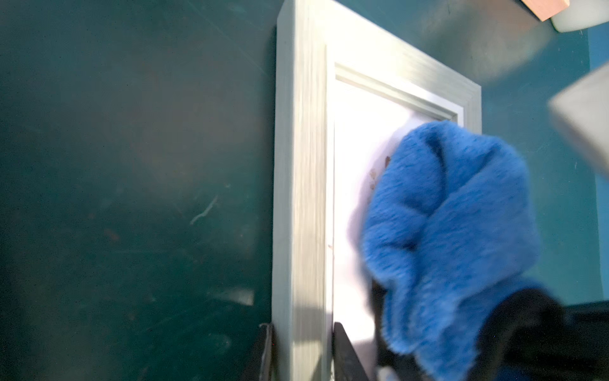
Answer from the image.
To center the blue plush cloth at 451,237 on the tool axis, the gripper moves 5.9 cm to the right and 3.7 cm up.
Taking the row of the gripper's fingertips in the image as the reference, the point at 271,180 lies above it.
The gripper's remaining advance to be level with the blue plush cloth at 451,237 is 0.5 cm.
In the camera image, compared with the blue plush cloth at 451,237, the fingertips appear lower.
